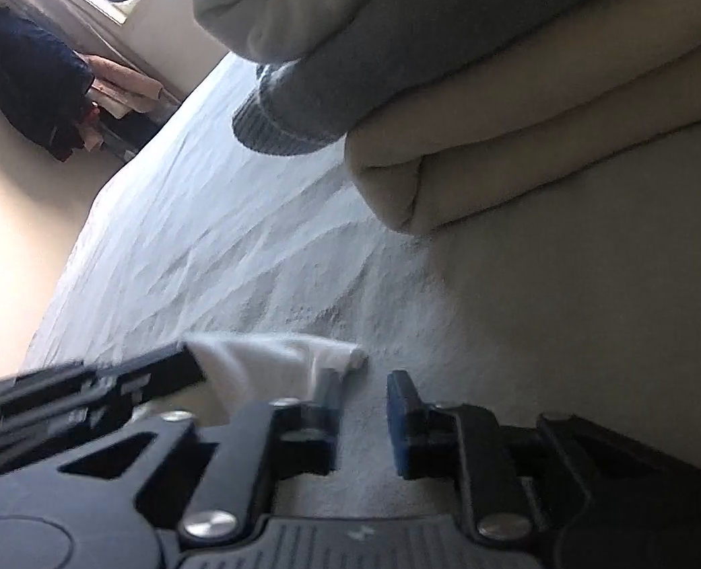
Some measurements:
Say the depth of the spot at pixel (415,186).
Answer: Close to 22.1 cm.
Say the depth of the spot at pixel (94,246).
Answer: Close to 124.4 cm.
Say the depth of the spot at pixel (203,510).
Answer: Close to 6.2 cm.
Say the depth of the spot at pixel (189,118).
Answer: Close to 109.2 cm.
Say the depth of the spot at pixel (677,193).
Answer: Close to 13.3 cm.
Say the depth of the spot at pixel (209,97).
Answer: Close to 105.4 cm.
